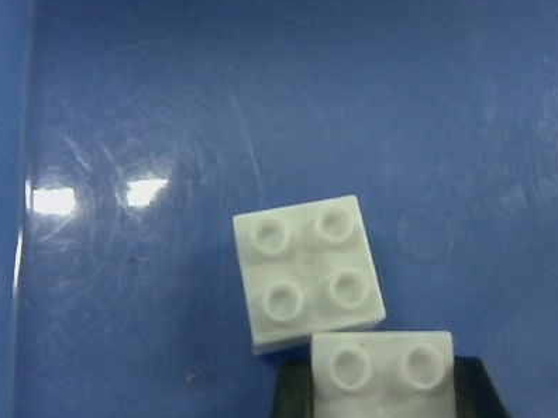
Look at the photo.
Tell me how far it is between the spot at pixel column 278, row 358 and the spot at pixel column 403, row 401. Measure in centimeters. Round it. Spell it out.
Four centimetres.
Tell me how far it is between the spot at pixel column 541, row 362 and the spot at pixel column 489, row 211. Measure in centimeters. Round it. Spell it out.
Four centimetres.
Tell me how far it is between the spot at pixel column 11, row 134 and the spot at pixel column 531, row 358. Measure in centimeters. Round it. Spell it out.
Sixteen centimetres.
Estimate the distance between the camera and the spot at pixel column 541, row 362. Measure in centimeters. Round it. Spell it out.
Eighteen centimetres.
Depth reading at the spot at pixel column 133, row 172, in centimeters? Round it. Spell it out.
Nineteen centimetres.
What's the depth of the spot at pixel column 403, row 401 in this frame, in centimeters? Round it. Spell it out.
Fifteen centimetres.
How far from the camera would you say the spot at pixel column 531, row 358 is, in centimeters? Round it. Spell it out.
Eighteen centimetres.
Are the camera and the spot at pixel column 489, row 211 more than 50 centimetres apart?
No.
